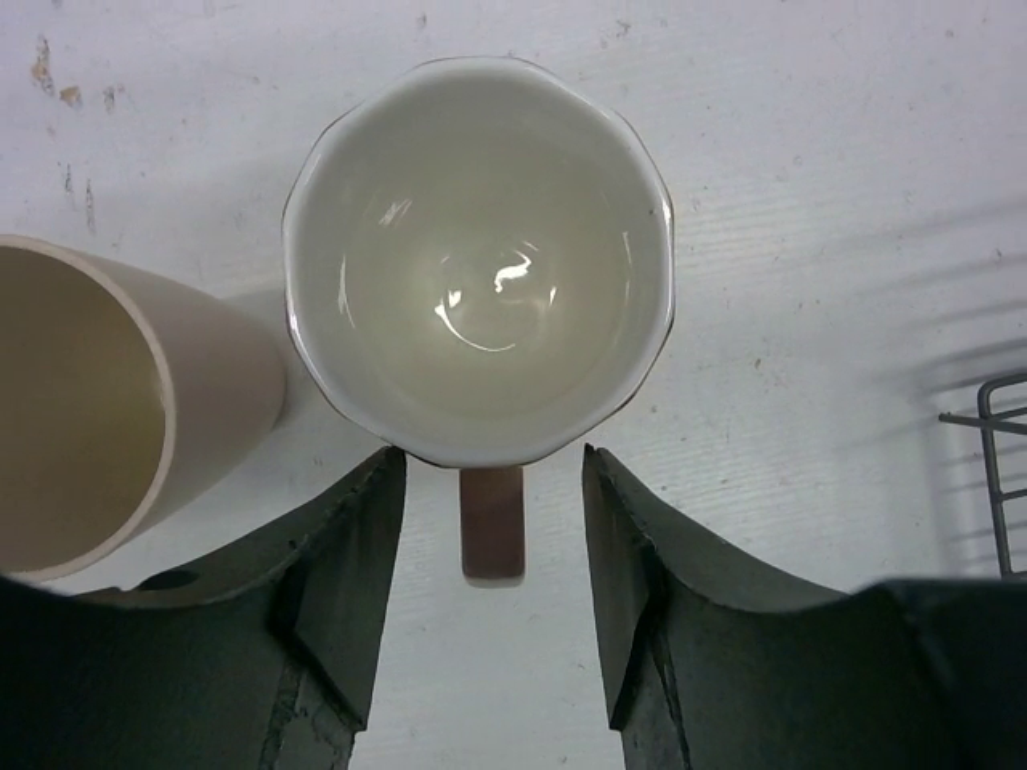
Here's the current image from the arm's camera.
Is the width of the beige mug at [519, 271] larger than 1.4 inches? Yes
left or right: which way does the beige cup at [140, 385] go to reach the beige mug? Right
